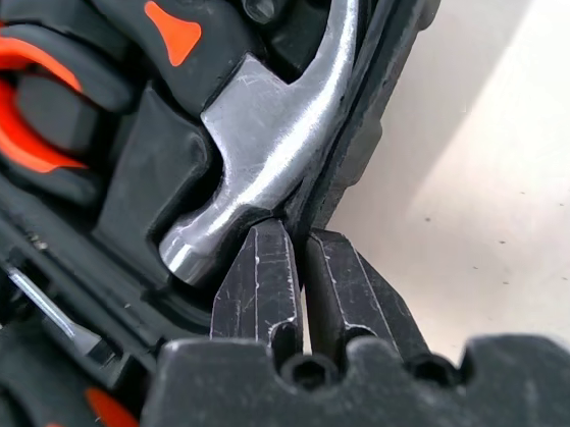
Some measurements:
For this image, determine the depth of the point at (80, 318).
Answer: The range from the camera to the point at (80, 318) is 6 in.
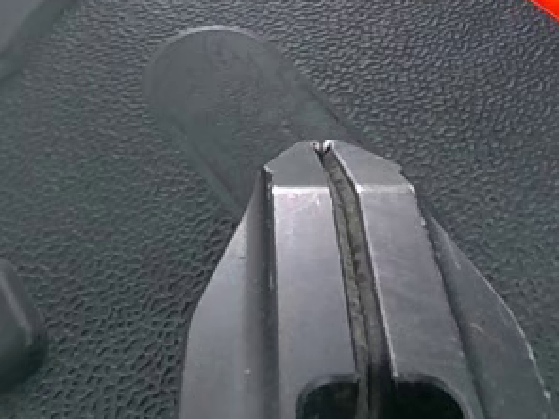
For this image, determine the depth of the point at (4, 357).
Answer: The range from the camera to the point at (4, 357) is 4 in.
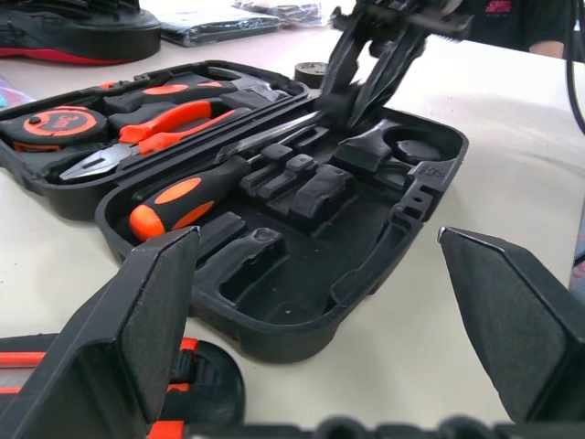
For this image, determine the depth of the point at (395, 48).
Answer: The range from the camera to the point at (395, 48) is 9 in.
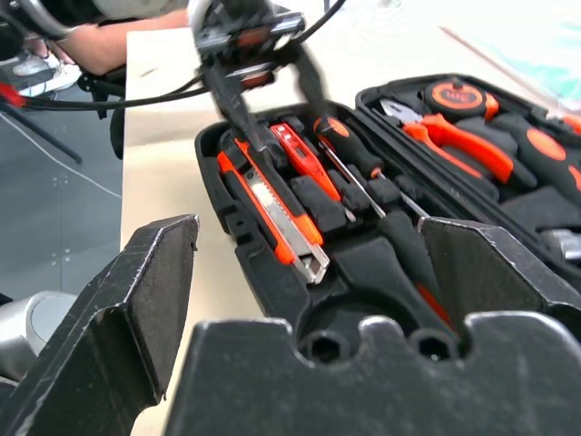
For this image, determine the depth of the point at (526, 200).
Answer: The range from the camera to the point at (526, 200) is 9 in.
